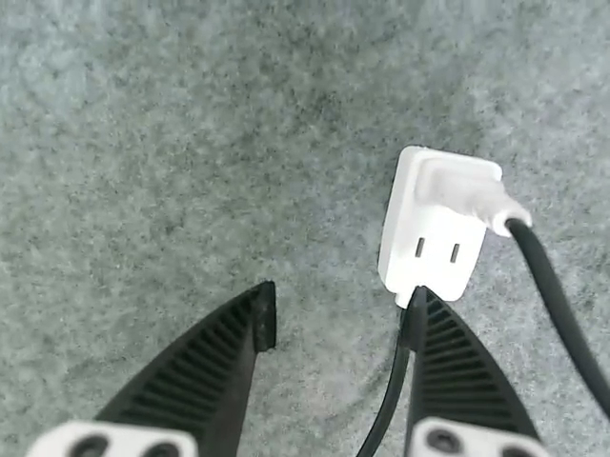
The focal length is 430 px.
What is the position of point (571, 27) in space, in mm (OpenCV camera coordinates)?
(90, -71, 151)

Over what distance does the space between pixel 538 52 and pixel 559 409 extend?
0.471 ft

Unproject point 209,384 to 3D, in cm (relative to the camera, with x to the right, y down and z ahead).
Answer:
(-2.2, 3.2, 9.0)

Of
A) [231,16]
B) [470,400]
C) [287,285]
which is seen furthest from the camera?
[287,285]

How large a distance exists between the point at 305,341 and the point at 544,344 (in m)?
0.10

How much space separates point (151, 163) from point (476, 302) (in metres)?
0.13

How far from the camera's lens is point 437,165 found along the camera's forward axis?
134 mm

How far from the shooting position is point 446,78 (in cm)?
15.3

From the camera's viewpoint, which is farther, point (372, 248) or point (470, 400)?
point (372, 248)

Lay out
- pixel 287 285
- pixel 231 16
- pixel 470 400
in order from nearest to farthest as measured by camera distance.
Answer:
pixel 470 400 < pixel 231 16 < pixel 287 285

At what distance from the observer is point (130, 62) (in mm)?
148

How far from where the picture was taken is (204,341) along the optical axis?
0.10m

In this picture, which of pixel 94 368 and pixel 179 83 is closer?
pixel 179 83

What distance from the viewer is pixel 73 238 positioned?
0.16 m

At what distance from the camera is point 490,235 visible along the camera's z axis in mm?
165

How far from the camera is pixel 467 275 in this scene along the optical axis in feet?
0.48

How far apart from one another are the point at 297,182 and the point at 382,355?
0.08m

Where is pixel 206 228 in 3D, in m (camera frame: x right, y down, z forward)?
(-0.040, 0.000, 0.161)

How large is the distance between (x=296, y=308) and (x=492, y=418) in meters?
0.10

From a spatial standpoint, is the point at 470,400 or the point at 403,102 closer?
the point at 470,400

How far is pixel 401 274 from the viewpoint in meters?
0.15

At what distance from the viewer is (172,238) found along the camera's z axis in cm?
16.2

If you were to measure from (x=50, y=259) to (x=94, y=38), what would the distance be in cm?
8.2
